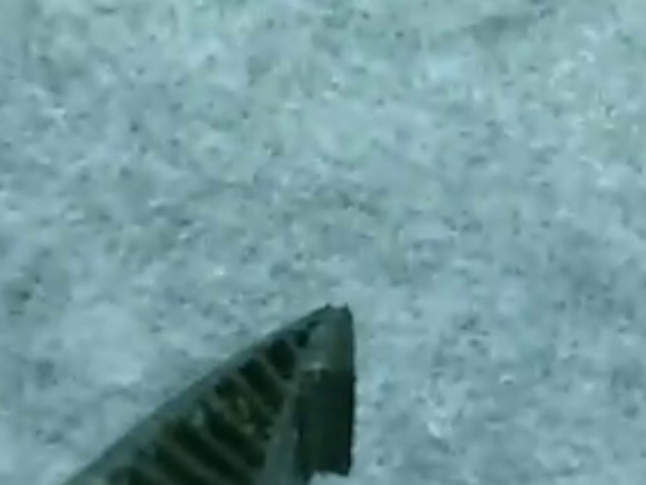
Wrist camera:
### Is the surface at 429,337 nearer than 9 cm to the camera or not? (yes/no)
no

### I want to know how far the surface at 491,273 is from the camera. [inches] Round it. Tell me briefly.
The surface at 491,273 is at a depth of 6 in.

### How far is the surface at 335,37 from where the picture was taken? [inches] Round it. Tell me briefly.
The surface at 335,37 lies at roughly 6 in from the camera.

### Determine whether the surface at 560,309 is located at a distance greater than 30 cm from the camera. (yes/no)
no

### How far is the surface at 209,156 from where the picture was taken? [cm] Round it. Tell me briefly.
Seen from the camera, the surface at 209,156 lies at a depth of 15 cm.

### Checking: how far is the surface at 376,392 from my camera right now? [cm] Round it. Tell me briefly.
The z-distance from the camera to the surface at 376,392 is 14 cm.

